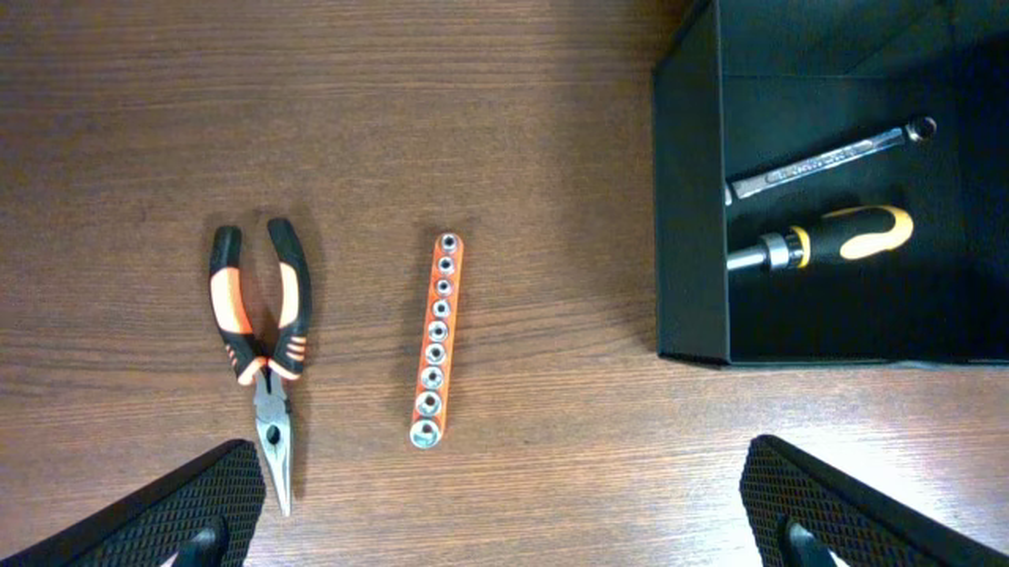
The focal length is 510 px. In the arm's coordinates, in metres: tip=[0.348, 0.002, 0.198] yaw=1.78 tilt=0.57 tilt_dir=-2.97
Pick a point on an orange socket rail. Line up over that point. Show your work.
Orange socket rail: pixel (446, 266)
Where the gripper would land: (494, 379)
Error right in the picture ≈ -0.029 m
Error up in the picture ≈ 0.064 m
Picture right, in the arm's axes = (cos(yaw), sin(yaw)) = (cos(1.78), sin(1.78)) = (-0.208, 0.978)
Picture up, in the arm's axes = (-sin(yaw), cos(yaw)) = (-0.978, -0.208)
Move = error right × picture right + error up × picture up = -0.029 × (-0.208, 0.978) + 0.064 × (-0.978, -0.208) = (-0.057, -0.042) m
Goal = tip + move = (0.348, 0.002) + (-0.057, -0.042) = (0.291, -0.040) m
Distance to move = √((-0.057)² + (-0.042)²) = 0.071 m
Lined up already (within 0.02 m)? 0.071 ≥ 0.02, so no
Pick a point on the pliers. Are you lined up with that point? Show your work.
Pliers: pixel (260, 369)
Where the gripper would land: (494, 379)
Error right in the picture ≈ -0.131 m
Error up in the picture ≈ 0.006 m
Picture right, in the arm's axes = (cos(yaw), sin(yaw)) = (cos(1.78), sin(1.78)) = (-0.208, 0.978)
Picture up, in the arm's axes = (-sin(yaw), cos(yaw)) = (-0.978, -0.208)
Move = error right × picture right + error up × picture up = -0.131 × (-0.208, 0.978) + 0.006 × (-0.978, -0.208) = (0.021, -0.129) m
Goal = tip + move = (0.348, 0.002) + (0.021, -0.129) = (0.369, -0.127) m
Distance to move = √(0.021² + (-0.129)²) = 0.131 m
Lined up (within 0.02 m)? 0.131 ≥ 0.02, so no
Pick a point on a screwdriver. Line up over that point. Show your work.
Screwdriver: pixel (860, 230)
Where the gripper would land: (494, 379)
Error right in the picture ≈ 0.204 m
Error up in the picture ≈ 0.085 m
Picture right, in the arm's axes = (cos(yaw), sin(yaw)) = (cos(1.78), sin(1.78)) = (-0.208, 0.978)
Picture up, in the arm's axes = (-sin(yaw), cos(yaw)) = (-0.978, -0.208)
Move = error right × picture right + error up × picture up = 0.204 × (-0.208, 0.978) + 0.085 × (-0.978, -0.208) = (-0.126, 0.182) m
Goal = tip + move = (0.348, 0.002) + (-0.126, 0.182) = (0.222, 0.184) m
Distance to move = √((-0.126)² + 0.182²) = 0.221 m
Lined up already (within 0.02 m)? 0.221 ≥ 0.02, so no
